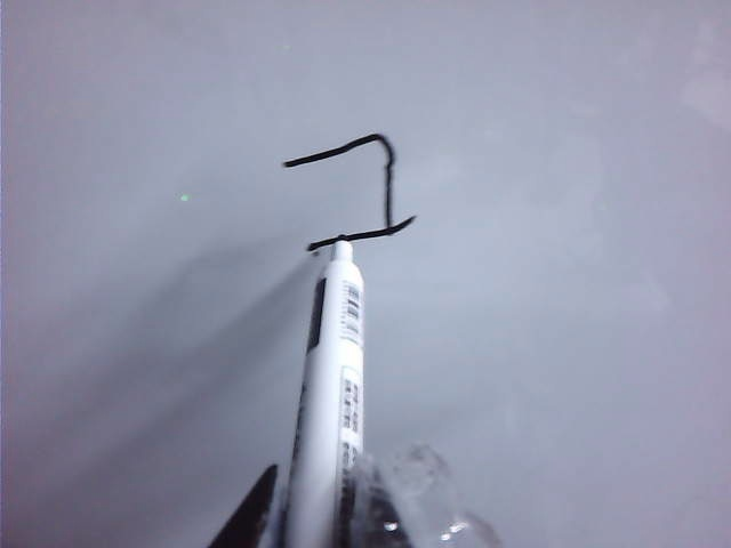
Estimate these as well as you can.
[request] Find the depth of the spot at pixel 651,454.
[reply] Approximately 0.223 m.
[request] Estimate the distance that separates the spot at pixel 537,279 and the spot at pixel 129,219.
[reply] Approximately 0.168 m.
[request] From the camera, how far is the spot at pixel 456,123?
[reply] Approximately 0.176 m.
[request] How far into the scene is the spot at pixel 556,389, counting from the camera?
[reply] Approximately 0.217 m.
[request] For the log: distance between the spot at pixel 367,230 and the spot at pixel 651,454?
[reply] Approximately 0.155 m.
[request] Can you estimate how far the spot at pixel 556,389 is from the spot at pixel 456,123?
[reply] Approximately 0.118 m.
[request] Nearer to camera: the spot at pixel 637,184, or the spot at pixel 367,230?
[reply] The spot at pixel 637,184.
